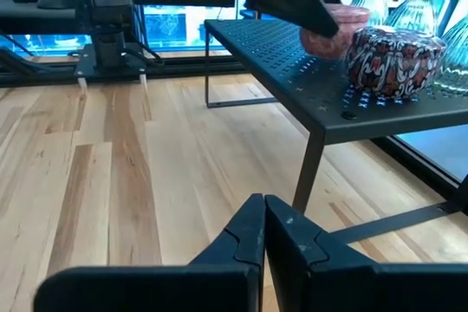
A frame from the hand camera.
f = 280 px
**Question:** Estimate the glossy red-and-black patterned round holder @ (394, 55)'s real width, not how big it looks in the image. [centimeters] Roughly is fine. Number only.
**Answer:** 6

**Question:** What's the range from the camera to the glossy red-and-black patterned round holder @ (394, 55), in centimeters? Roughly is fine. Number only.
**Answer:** 18

